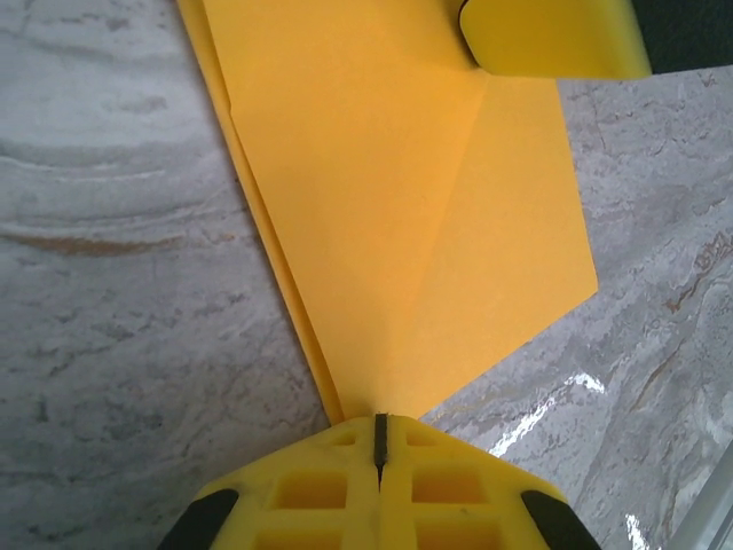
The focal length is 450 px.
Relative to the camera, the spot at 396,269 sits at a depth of 97 millimetres.
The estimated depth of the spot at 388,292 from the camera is 96 millimetres.
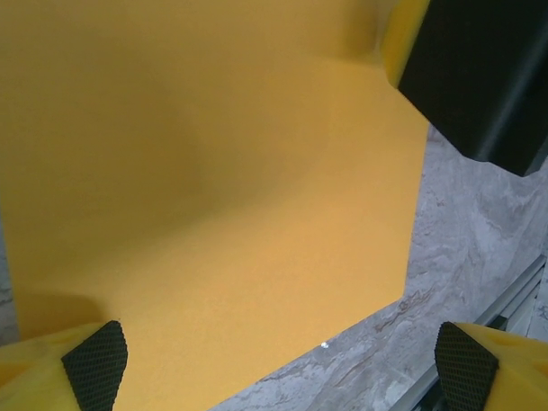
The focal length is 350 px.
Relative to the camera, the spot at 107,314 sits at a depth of 95 millimetres.
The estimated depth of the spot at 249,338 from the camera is 135 millimetres.
